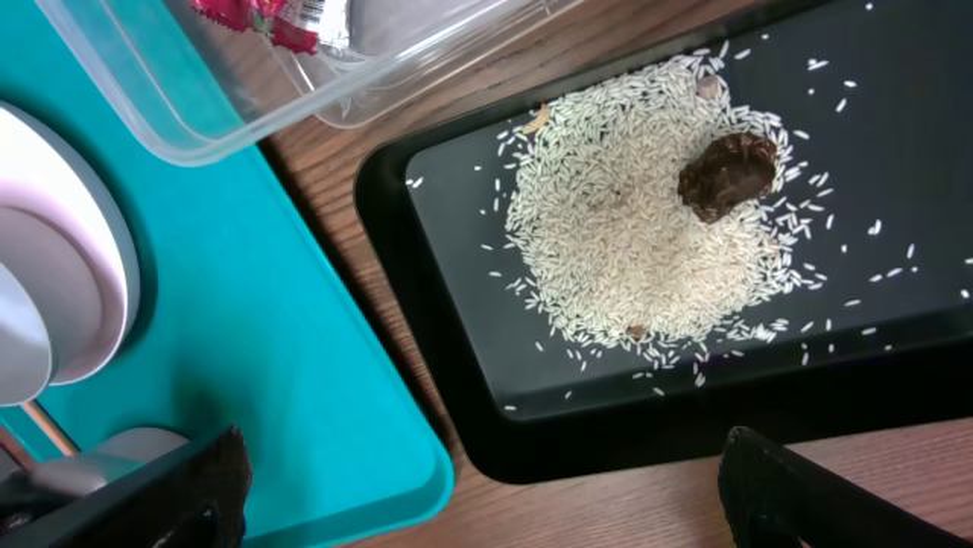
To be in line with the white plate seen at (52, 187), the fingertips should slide 24.4cm left.
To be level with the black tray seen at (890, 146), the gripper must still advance 14.2cm.
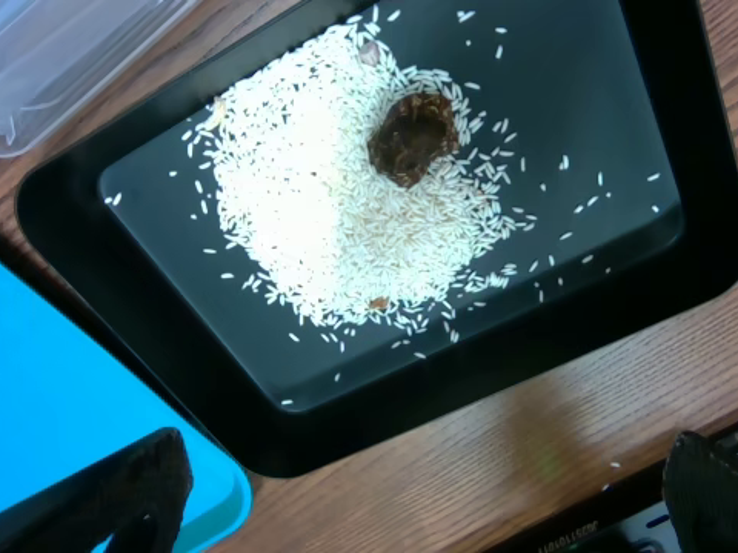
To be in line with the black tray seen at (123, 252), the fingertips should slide 14.9cm left.
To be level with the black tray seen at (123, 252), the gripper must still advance 15.3cm.
